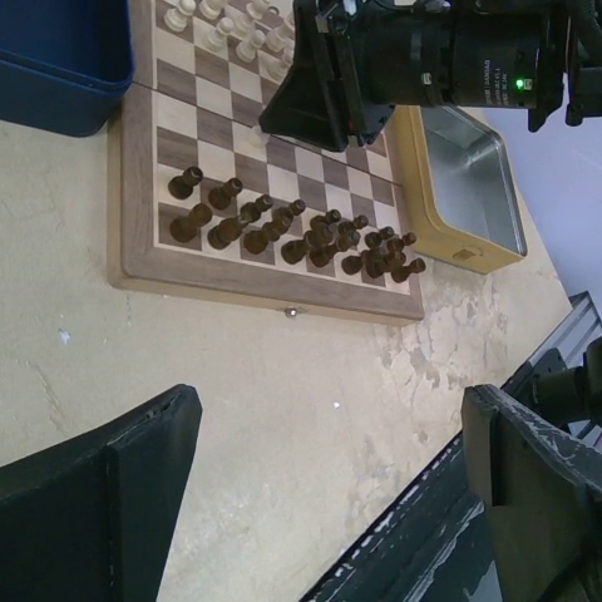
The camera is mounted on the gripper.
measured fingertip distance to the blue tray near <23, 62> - 27.7 cm
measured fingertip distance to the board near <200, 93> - 34.3 cm
